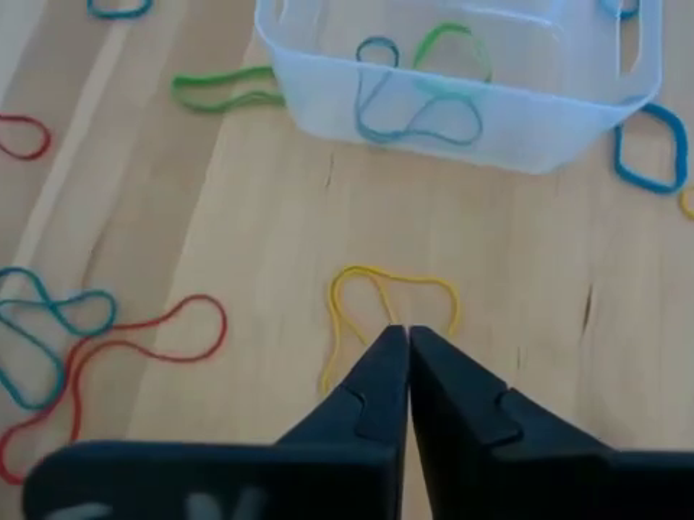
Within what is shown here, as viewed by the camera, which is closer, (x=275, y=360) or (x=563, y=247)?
(x=275, y=360)

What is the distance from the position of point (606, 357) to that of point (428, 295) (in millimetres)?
106

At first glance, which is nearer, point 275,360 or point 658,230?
point 275,360

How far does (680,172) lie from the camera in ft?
0.962

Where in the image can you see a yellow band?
(391,302)

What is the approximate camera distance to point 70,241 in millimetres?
271

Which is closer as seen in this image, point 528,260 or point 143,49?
point 528,260

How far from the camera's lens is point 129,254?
0.270 m

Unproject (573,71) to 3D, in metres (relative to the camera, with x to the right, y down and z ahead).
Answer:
(0.152, -0.127, 0.313)

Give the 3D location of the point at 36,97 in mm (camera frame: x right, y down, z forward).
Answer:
(-198, -104, 297)

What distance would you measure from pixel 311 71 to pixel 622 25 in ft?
0.812

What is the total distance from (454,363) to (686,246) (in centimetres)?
27.3

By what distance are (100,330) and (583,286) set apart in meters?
0.275

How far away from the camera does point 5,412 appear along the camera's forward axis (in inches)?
9.56

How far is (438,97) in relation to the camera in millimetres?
228

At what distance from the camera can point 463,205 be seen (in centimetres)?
28.5

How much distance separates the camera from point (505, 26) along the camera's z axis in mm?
323

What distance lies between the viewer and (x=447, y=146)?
0.920 feet
